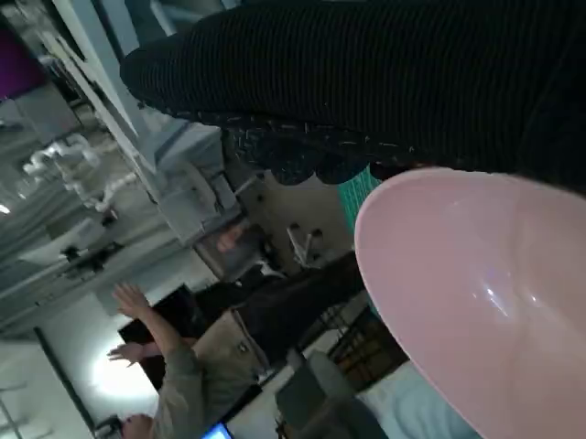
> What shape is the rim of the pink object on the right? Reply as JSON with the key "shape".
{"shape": "curved"}
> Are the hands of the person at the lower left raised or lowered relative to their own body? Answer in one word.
Raised
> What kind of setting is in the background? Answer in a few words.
An indoor workspace
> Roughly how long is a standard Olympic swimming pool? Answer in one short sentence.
An Olympic swimming pool is 50 metres long.
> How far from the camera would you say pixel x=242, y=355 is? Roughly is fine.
130 cm.
